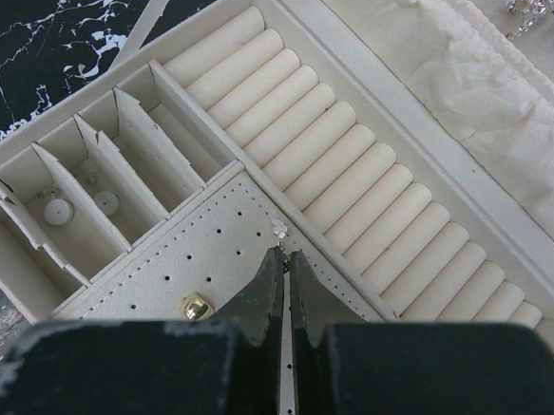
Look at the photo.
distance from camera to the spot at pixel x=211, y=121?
16.9 cm.
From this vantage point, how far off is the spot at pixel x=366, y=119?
18.6 cm.
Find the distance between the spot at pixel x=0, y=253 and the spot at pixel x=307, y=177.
13.3 cm.
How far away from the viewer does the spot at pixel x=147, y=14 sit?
26.1 cm.
